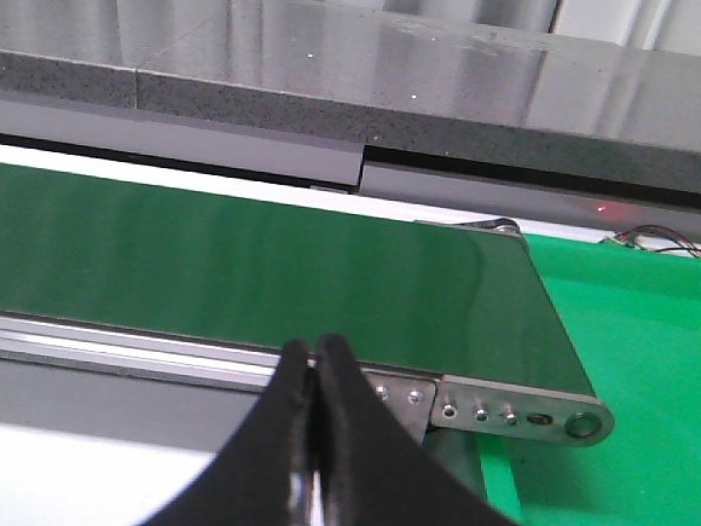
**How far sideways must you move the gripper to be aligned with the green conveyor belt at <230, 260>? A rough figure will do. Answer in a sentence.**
The off-center distance of the green conveyor belt at <230, 260> from the gripper centerline is 5 centimeters to the left.

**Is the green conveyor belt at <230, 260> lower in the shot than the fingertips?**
No.

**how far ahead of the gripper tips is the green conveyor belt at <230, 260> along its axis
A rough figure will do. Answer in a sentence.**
The green conveyor belt at <230, 260> lies ahead of the gripper tips, along the gripper axis, by 21 centimeters.

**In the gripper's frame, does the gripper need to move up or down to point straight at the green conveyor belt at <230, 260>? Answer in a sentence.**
In the gripper's own frame, pointing straight at the green conveyor belt at <230, 260> requires the gripper to move down.

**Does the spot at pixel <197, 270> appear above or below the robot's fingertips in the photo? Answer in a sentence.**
In the photo, the spot at pixel <197, 270> is above the robot's fingertips.

